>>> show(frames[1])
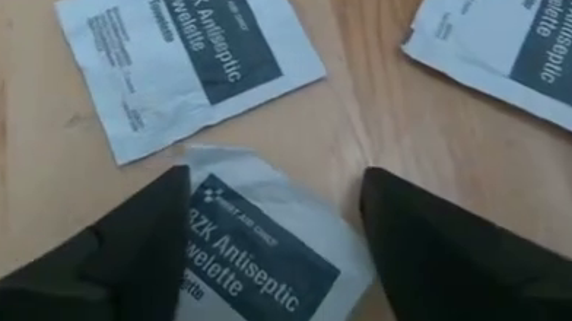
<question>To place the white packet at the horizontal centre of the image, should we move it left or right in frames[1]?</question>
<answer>left</answer>
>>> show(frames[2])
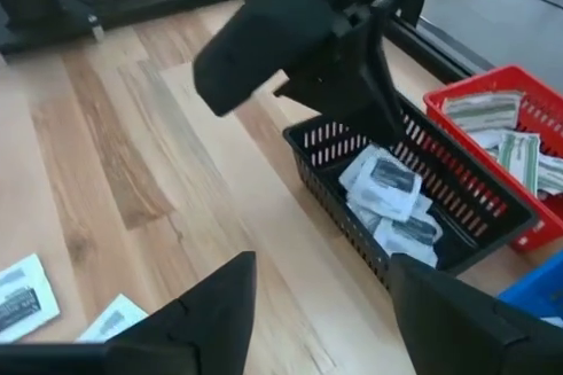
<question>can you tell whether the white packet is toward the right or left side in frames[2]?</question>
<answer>left</answer>
